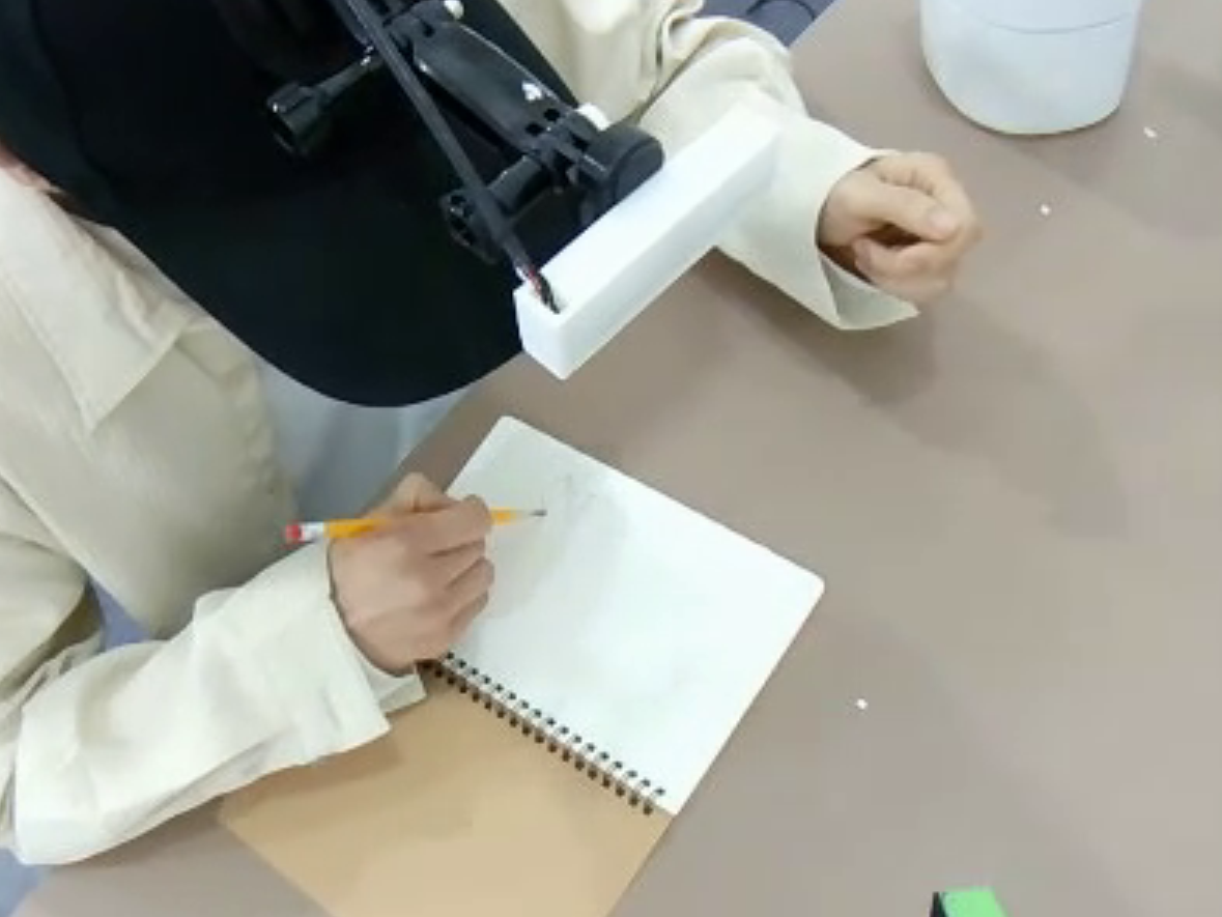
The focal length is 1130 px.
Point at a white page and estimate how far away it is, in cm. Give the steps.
Position in the image: (642, 623)
Edge pixels: (531, 703), (665, 497)
Size in pixels = sqrt((665 - 531)**2 + (703 - 497)**2) = 246 px
Real size ~ 13.0 cm
Depth = focal length * real size / size in pixels = 1130 * 13.0 / 246 = 59.7 cm
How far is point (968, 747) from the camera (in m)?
0.507
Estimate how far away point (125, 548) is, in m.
0.591
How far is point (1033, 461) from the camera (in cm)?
54.5
